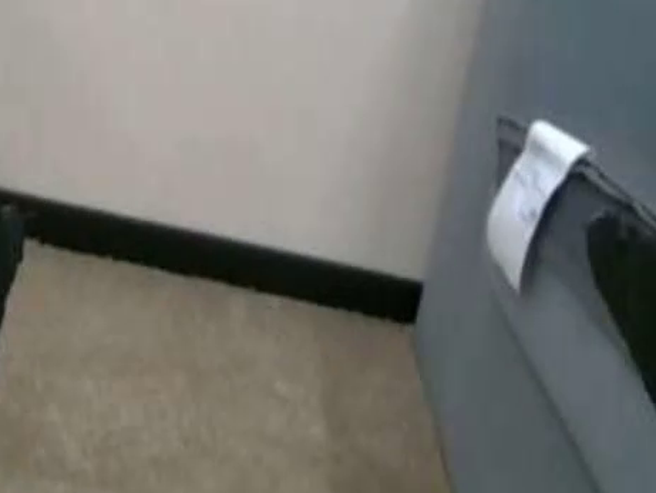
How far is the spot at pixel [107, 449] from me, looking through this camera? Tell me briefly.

The estimated depth of the spot at pixel [107, 449] from the camera is 63.5 centimetres.

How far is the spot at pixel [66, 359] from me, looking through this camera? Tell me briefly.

The estimated depth of the spot at pixel [66, 359] from the camera is 71.9 centimetres.

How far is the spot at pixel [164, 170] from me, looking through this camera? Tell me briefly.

The estimated depth of the spot at pixel [164, 170] from the camera is 88.4 centimetres.

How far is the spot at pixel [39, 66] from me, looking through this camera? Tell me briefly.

The estimated depth of the spot at pixel [39, 66] from the camera is 83.1 centimetres.

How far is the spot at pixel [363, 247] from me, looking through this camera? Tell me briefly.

The estimated depth of the spot at pixel [363, 247] from the camera is 94.2 centimetres.

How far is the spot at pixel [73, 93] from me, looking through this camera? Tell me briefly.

The estimated depth of the spot at pixel [73, 93] from the camera is 84.5 centimetres.

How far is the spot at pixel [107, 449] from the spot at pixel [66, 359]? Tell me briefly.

From the spot at pixel [107, 449] to the spot at pixel [66, 359] it is 12.4 centimetres.

